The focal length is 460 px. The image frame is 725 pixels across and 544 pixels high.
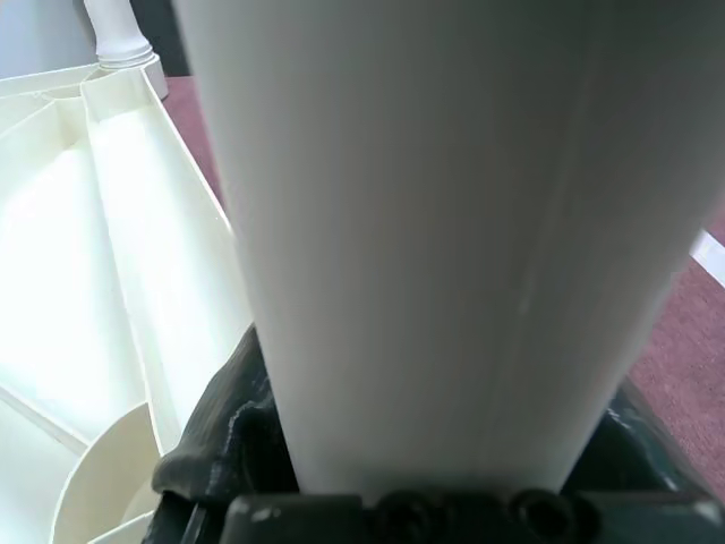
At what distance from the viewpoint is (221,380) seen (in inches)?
2.77

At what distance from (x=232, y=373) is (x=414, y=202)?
1.58 inches

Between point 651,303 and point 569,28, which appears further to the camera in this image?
point 651,303

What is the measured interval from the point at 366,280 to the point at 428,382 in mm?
18

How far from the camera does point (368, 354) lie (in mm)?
62

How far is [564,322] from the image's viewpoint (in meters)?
0.057

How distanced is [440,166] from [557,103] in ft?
0.040

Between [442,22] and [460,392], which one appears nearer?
[442,22]

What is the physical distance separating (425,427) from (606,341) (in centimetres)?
2.8

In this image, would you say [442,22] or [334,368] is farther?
[334,368]

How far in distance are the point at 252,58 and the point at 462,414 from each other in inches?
2.06

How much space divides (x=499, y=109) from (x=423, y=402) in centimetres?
4.0

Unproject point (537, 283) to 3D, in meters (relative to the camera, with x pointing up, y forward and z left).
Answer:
(-0.002, 0.054, -0.020)

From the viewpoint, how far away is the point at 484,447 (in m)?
0.069

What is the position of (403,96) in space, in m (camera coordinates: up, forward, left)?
(0.016, 0.045, -0.004)

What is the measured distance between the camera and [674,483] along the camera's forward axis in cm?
6.6

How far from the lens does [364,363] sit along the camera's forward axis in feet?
0.206

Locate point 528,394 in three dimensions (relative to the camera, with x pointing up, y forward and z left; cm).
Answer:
(-1.8, 6.4, -2.3)

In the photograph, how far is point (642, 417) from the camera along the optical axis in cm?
7.1

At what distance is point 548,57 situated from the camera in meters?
0.042

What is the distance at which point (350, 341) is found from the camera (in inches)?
2.42
